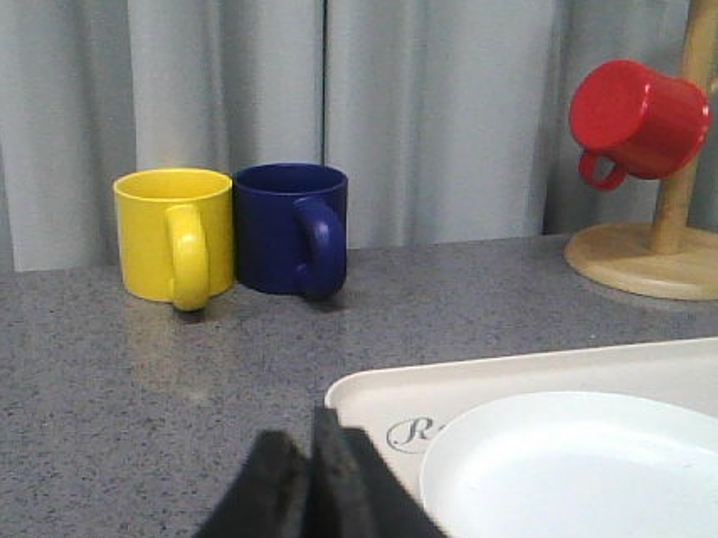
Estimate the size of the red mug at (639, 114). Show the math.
Real size ≈ 8.8 cm
Endpoints: (628, 60), (652, 179)
Size in the image = sqrt((652 - 628)^2 + (179 - 60)^2) = 121 px
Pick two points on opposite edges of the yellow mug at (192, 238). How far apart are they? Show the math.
Real size ≈ 8.3 cm
Endpoints: (119, 241), (232, 237)
Size in the image = sqrt((232 - 119)^2 + (241 - 237)^2) = 113 px
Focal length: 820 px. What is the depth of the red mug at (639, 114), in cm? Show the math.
Depth = focal length * real size / size in the image = 820 * 8.8 / 121 = 59.6 cm
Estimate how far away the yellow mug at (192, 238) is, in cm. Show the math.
Depth = focal length * real size / size in the image = 820 * 8.3 / 113 = 60.2 cm
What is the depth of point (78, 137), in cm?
65.5
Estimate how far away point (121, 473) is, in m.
0.42
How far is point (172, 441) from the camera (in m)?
0.45
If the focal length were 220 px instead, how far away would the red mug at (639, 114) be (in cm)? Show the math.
Depth = focal length * real size / size in the image = 220 * 8.8 / 121 = 16.0 cm
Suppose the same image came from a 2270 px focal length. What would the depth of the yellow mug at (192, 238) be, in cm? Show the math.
Depth = focal length * real size / size in the image = 2270 * 8.3 / 113 = 166.7 cm
